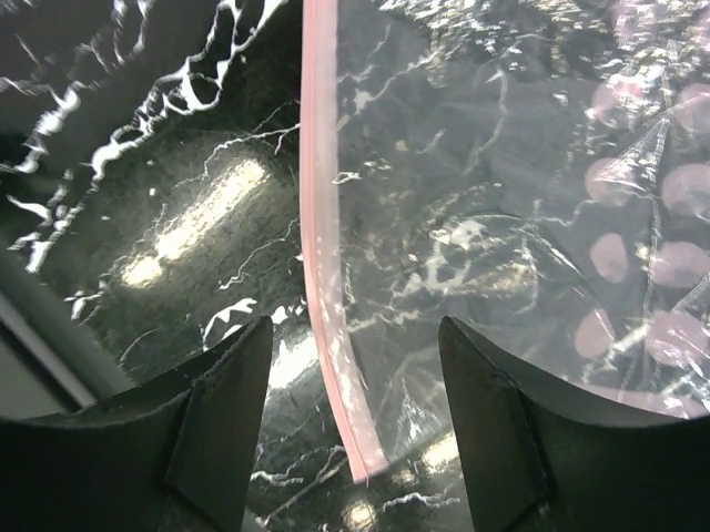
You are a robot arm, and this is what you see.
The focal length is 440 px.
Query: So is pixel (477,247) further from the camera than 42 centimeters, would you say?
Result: no
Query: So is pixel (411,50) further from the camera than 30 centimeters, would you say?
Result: no
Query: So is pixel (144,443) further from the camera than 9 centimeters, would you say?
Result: no
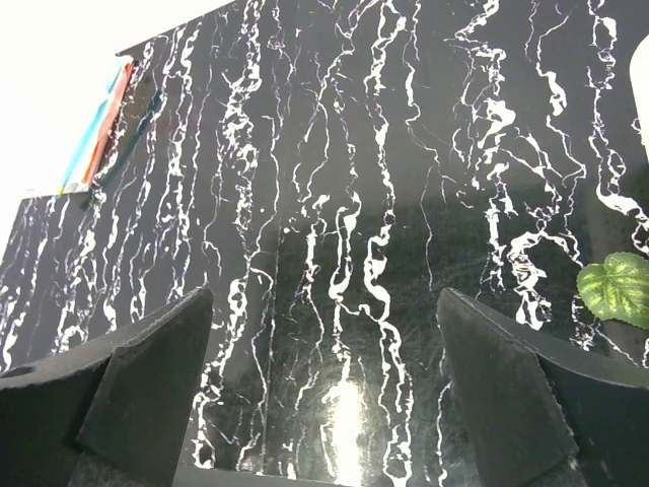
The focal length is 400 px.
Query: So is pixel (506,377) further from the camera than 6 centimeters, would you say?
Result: yes
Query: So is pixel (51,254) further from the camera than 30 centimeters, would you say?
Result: yes
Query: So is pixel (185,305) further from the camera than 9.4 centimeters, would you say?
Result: yes
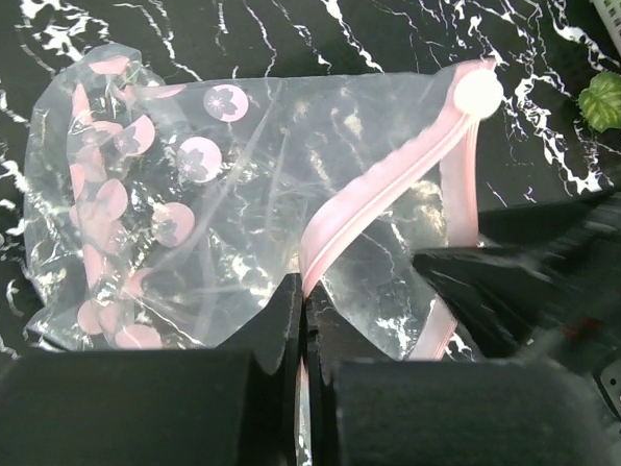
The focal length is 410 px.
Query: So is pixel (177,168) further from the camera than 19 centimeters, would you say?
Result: yes
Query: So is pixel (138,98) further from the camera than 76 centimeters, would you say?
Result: no
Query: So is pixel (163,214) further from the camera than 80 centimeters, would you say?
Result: no
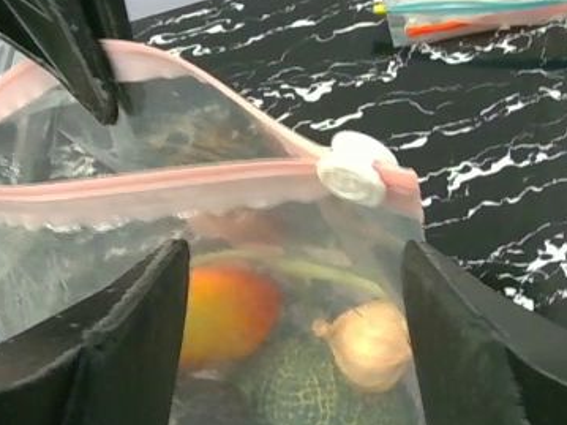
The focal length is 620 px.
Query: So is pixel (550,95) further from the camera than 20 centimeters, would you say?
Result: yes
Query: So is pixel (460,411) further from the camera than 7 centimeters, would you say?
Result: yes
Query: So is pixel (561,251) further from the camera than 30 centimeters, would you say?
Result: yes
